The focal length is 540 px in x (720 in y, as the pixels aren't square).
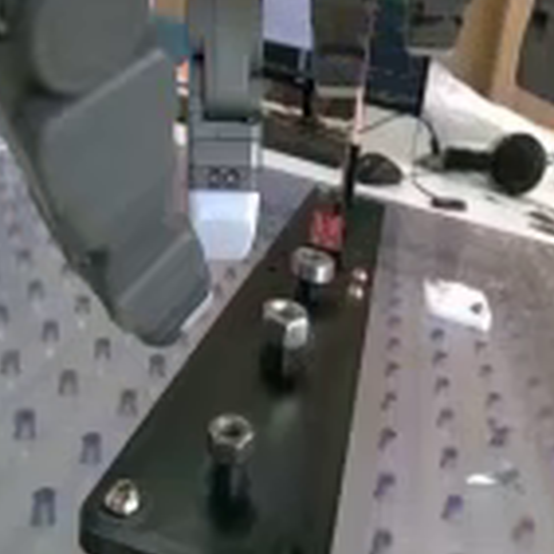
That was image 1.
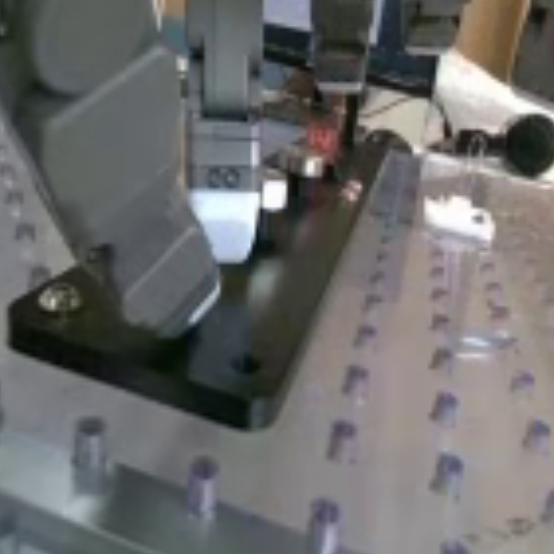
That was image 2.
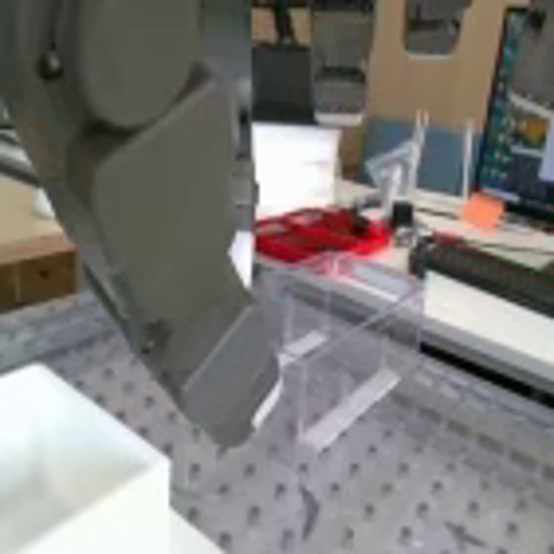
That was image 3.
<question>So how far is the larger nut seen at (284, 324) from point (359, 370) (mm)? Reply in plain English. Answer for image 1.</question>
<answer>A string stretched from the larger nut seen at (284, 324) to point (359, 370) would measure 41 mm.</answer>
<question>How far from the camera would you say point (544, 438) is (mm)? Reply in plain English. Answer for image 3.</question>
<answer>Point (544, 438) has a depth from the camera of 411 mm.</answer>
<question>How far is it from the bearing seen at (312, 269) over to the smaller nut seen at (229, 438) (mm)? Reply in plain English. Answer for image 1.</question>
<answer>Straight-line distance, the bearing seen at (312, 269) to the smaller nut seen at (229, 438): 131 mm.</answer>
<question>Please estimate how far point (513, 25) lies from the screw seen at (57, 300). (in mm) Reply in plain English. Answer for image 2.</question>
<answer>The real-world distance between point (513, 25) and the screw seen at (57, 300) is approximately 2880 mm.</answer>
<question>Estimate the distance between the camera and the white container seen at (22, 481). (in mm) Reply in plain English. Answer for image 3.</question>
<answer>From the lens, the white container seen at (22, 481) is about 293 mm away.</answer>
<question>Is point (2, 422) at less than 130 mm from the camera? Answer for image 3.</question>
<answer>no</answer>
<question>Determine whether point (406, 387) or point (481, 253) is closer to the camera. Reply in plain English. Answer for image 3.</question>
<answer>Of point (406, 387) and point (481, 253), nearest the camera position is point (406, 387).</answer>
